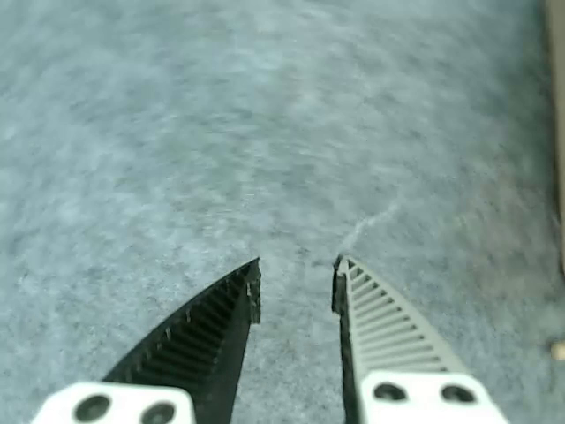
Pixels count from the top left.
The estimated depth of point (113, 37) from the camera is 0.148 meters.
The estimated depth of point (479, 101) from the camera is 0.150 meters.
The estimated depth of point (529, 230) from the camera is 0.157 meters.
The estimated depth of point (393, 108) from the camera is 0.150 meters.
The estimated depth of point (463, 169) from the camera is 0.153 meters.
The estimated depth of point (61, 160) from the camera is 0.154 meters.
